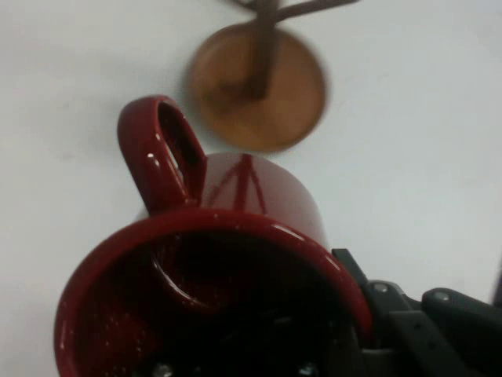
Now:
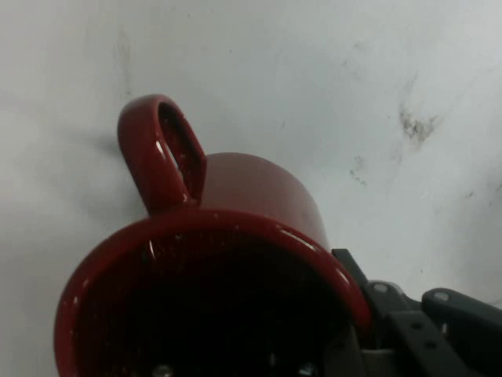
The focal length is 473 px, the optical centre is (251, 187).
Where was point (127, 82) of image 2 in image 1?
out of view
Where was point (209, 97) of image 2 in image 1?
[38, 211]
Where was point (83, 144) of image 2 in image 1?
out of view
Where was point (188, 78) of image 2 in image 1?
[29, 201]
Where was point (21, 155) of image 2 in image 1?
out of view
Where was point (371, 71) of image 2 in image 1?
[128, 202]
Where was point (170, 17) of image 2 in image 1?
[25, 172]
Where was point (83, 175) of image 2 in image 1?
out of view
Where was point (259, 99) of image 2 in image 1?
[66, 213]
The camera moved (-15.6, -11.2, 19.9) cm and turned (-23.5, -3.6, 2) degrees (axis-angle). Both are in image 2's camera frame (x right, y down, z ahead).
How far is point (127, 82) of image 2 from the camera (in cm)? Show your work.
In image 1: out of view, so can't triangulate
Depth ≈ 24.4 cm
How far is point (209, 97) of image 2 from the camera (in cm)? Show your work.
In image 1: (38, 211)
Lens distortion: small
Corrected for the turn = (38, 211) rotated by (23.5, 3.6, -2) degrees = (59, 19)
Parallax in x = 59 − 209 = -150 px
Pixels from centre = 59 − 251 = -192 px
Depth = (focal length × move right − pixels from centre × move ahead) ÷ parallax = (473 × (-15.6) − (-192) × 19.9) ÷ (-150) = (-7378.8 − (-3820.8)) ÷ (-150) = -3558 ÷ (-150) = 23.7 cm
